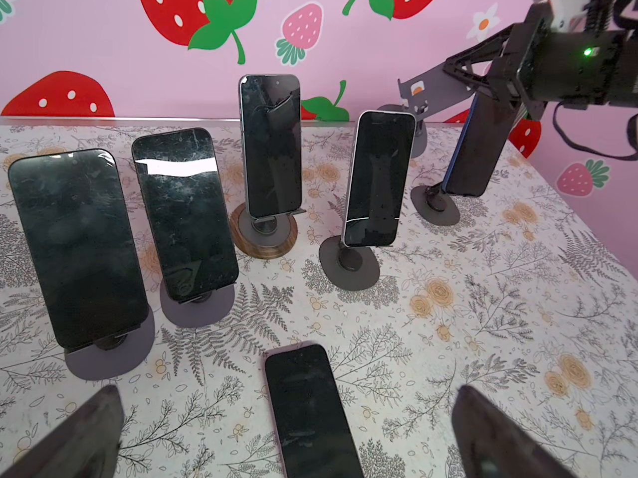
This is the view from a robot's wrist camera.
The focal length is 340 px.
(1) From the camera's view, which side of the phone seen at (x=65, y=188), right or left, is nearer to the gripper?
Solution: right
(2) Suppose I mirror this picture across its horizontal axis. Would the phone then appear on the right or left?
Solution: left
